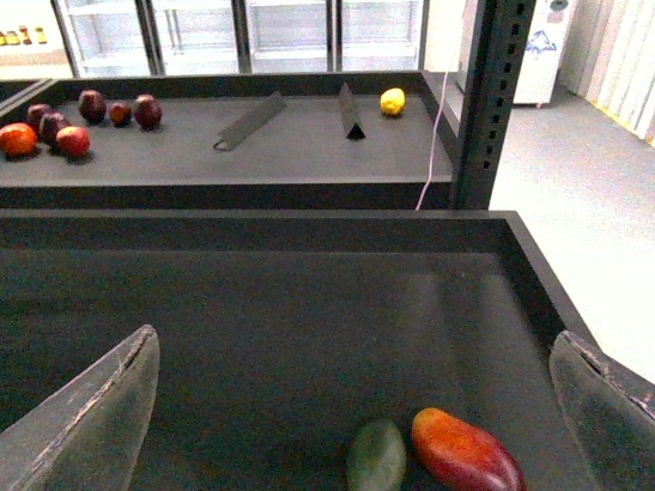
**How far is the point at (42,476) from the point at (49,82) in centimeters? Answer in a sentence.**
The 3D distance between the point at (42,476) and the point at (49,82) comes to 173.0 centimeters.

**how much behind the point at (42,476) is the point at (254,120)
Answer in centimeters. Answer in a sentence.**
Relative to the point at (42,476), the point at (254,120) is further back by 126.9 centimeters.

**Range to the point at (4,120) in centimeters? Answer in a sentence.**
In camera coordinates, the point at (4,120) has a depth of 125.0 centimeters.

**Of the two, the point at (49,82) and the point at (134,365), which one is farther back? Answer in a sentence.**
Given the point at (49,82) and the point at (134,365), the farther one from the lens is the point at (49,82).

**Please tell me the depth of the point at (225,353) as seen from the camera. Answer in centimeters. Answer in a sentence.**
The point at (225,353) appears at a camera distance of 63.9 centimeters.

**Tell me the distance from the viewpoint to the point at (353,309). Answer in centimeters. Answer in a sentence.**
The point at (353,309) has a depth from the camera of 71.7 centimeters.

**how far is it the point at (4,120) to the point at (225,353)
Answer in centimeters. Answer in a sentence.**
The real-world distance between the point at (4,120) and the point at (225,353) is approximately 107.2 centimeters.

